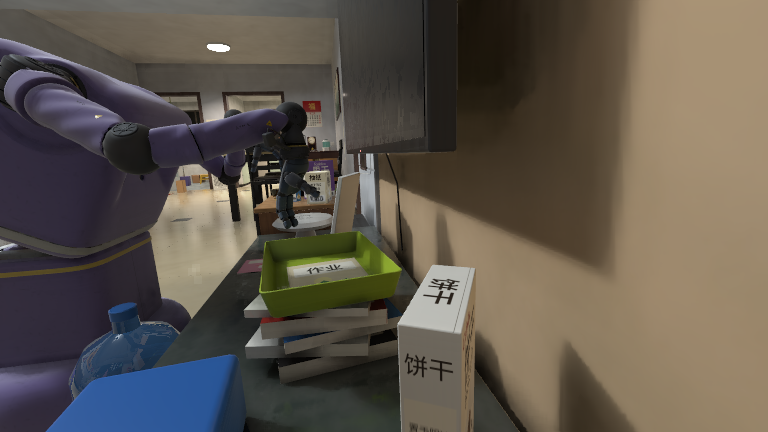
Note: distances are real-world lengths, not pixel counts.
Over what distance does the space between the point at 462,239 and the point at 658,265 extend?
1.208 feet

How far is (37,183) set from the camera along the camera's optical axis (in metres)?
0.73

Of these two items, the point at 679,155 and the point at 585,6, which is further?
the point at 585,6

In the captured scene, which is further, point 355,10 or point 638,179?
point 355,10

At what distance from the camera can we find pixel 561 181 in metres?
0.34

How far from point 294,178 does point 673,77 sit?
2.016 ft

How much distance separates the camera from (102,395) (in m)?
0.36

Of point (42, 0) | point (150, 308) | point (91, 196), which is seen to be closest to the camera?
point (91, 196)

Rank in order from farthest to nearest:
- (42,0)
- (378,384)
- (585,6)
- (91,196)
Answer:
(42,0) > (91,196) > (378,384) > (585,6)

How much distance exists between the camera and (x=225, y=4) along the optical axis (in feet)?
12.07

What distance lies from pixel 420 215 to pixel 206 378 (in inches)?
24.22

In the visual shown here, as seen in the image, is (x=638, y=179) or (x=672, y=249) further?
(x=638, y=179)

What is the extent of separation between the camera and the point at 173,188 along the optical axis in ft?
25.36

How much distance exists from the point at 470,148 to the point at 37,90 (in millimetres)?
797

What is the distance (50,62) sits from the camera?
708mm

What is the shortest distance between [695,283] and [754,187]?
7.2cm

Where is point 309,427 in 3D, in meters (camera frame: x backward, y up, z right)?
(-0.427, -0.279, -0.098)

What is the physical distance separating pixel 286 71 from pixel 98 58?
3.33 m

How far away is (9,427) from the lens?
748mm

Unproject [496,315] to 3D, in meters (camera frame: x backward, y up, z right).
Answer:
(-0.502, -0.155, 0.175)

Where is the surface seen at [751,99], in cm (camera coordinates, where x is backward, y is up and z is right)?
(-18.7, 6.7, 21.2)

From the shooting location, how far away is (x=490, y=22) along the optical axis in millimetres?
457

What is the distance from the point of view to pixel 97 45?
5.72 metres
